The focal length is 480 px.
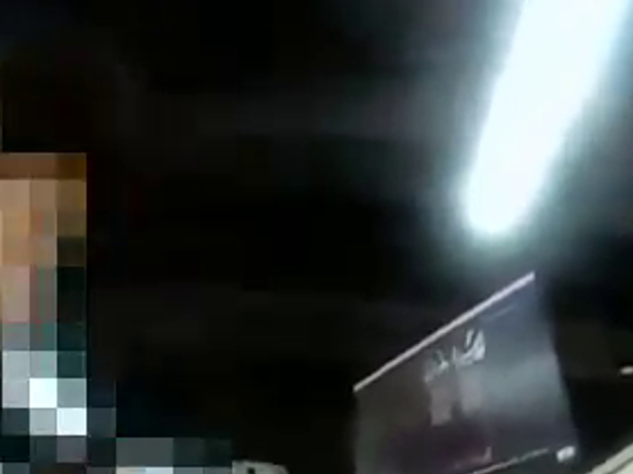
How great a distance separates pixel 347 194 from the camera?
2.434 metres

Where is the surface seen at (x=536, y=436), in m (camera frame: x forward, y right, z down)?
(0.642, 0.338, 0.303)

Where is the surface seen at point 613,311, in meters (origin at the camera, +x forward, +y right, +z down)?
(2.595, 1.847, 0.384)

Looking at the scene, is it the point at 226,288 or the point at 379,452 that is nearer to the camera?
the point at 379,452

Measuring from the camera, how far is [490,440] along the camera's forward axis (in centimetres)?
72.1

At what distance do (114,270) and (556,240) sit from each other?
102.74 inches

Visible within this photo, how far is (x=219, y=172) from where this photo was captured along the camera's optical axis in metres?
2.432

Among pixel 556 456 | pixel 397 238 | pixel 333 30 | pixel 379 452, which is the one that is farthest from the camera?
pixel 397 238

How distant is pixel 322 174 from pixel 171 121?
805 mm

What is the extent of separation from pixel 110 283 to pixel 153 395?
117.4 cm

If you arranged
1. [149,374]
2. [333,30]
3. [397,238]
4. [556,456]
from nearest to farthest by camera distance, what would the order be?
[556,456] → [333,30] → [397,238] → [149,374]

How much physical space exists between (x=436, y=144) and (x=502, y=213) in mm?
454

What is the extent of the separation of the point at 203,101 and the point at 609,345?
9.551 feet

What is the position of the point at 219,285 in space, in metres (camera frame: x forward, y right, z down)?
(2.922, -0.593, 0.267)

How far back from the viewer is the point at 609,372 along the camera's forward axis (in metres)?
2.932

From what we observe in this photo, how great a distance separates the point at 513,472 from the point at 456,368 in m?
0.254

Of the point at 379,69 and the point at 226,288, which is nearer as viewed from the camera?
the point at 379,69

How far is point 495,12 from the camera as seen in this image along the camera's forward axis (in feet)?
5.676

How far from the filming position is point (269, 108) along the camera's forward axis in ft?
7.175

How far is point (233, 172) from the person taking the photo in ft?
7.966

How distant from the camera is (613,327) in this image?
266.9 centimetres

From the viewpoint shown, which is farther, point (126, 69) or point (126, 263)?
point (126, 263)

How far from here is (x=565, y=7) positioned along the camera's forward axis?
1393mm
